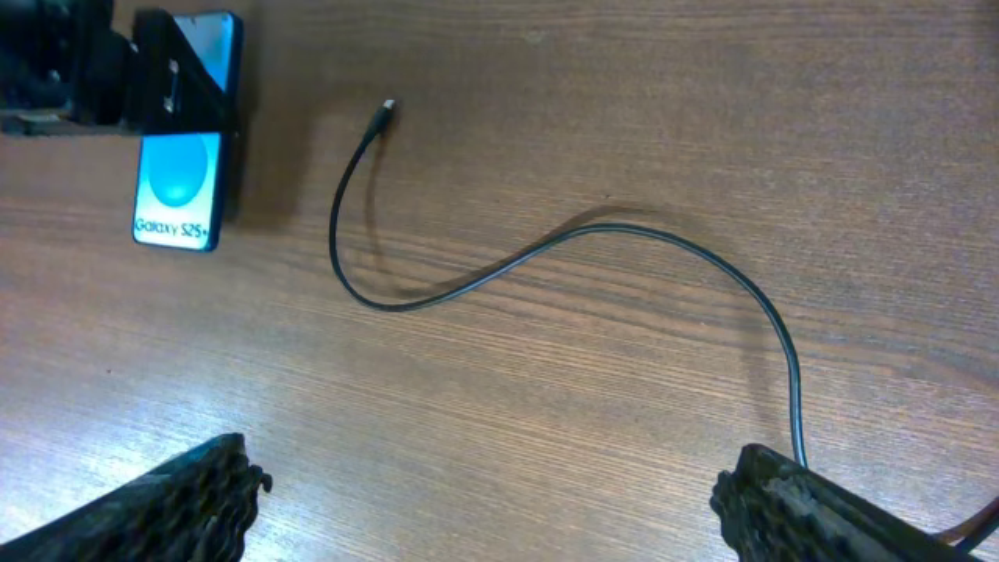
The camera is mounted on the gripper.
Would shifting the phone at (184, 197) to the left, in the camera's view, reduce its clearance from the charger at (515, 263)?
no
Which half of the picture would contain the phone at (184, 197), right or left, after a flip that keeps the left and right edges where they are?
left
